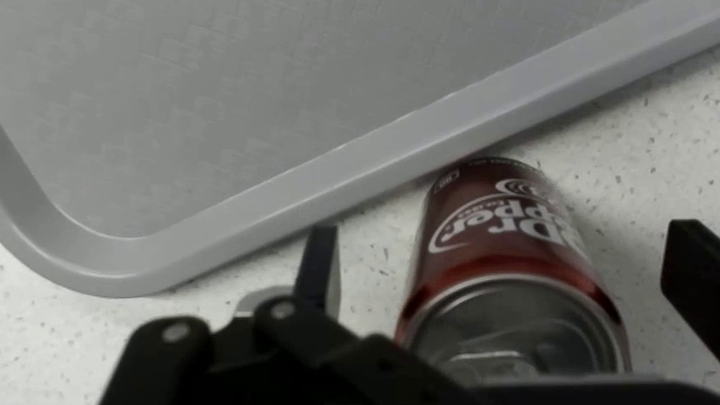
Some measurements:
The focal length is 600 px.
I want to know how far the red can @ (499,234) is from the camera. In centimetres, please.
15.0 centimetres
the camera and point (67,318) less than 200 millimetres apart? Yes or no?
no
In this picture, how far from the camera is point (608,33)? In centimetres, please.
20.1 centimetres
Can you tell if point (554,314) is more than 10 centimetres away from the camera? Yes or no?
yes
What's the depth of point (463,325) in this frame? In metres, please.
0.141 metres
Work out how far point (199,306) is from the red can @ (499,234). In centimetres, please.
16.3 centimetres
